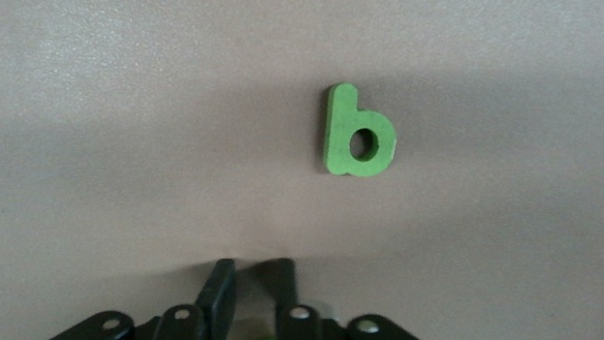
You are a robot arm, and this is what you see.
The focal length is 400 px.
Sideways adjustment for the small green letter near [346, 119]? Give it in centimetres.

Estimate: 3.5 centimetres to the right.

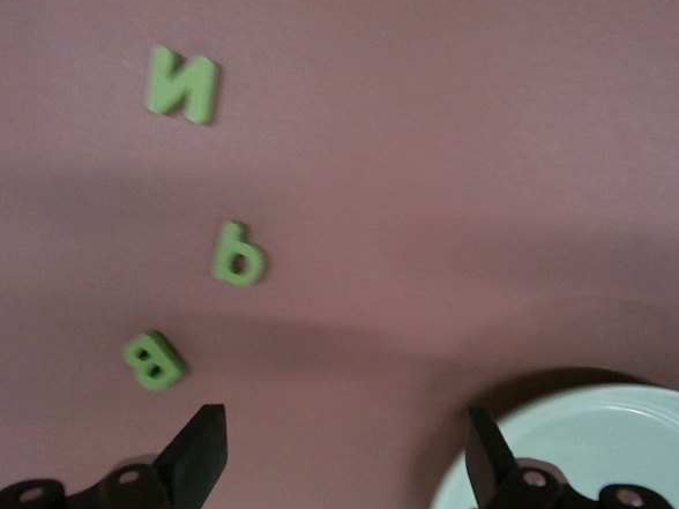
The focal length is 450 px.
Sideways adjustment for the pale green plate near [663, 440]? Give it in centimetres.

Estimate: 17.2 centimetres to the right.

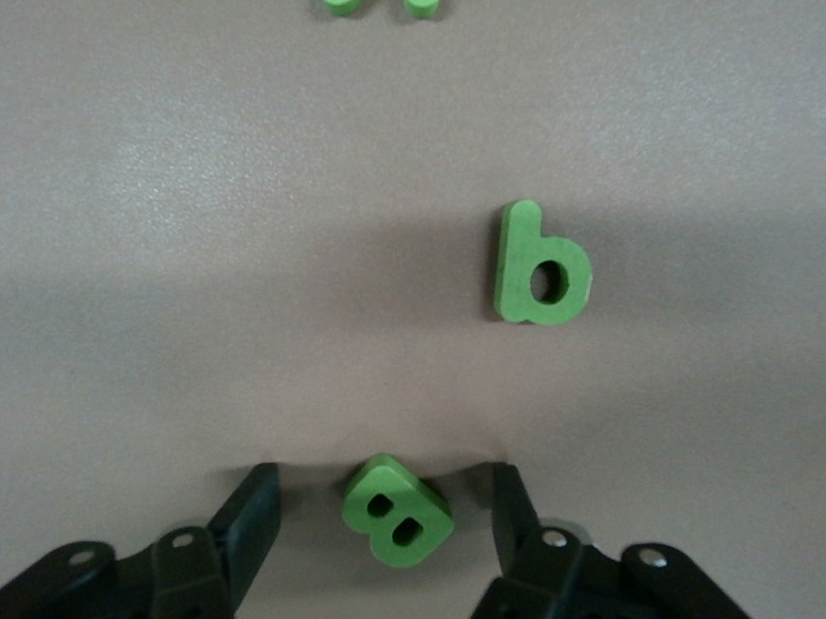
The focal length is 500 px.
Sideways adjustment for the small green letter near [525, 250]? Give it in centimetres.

Estimate: 3.9 centimetres to the right.

